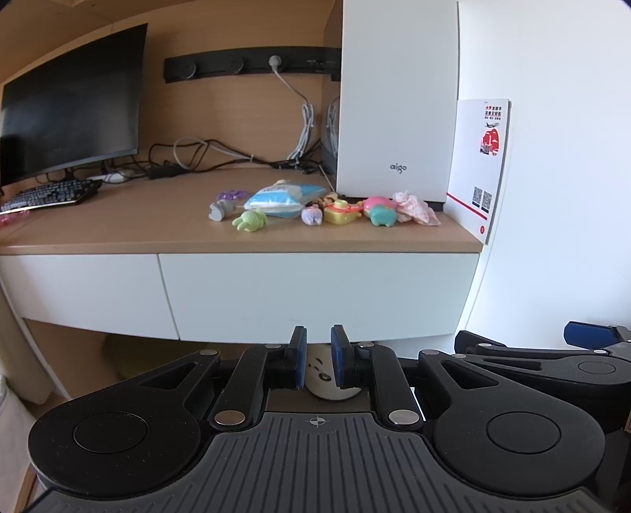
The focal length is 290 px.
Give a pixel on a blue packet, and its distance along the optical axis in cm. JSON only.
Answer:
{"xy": [280, 195], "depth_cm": 45.1}

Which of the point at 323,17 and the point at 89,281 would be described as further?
the point at 323,17

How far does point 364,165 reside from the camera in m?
0.491

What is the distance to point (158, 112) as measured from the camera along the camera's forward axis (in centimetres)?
74.6

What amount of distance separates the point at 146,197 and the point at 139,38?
1.745ft

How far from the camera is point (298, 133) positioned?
31.79 inches

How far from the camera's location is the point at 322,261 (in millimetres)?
408

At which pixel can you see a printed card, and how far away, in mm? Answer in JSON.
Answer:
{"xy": [480, 157], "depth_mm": 389}

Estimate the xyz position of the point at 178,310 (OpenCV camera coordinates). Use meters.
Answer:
(-0.218, 0.082, 0.436)

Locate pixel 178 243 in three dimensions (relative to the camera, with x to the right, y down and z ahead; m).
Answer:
(-0.189, -0.021, 0.382)

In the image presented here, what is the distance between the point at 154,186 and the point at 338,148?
49.1 cm

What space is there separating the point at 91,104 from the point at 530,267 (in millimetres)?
1111

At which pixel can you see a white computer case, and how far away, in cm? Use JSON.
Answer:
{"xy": [398, 98], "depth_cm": 43.8}

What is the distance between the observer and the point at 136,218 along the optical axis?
46.3 centimetres

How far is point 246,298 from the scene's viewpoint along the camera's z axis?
1.410ft

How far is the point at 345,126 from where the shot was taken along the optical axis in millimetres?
465

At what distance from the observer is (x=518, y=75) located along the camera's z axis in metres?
0.268

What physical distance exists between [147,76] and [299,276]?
2.702 feet

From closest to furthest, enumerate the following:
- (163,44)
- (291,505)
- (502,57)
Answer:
(291,505) → (502,57) → (163,44)

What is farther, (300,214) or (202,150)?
(202,150)
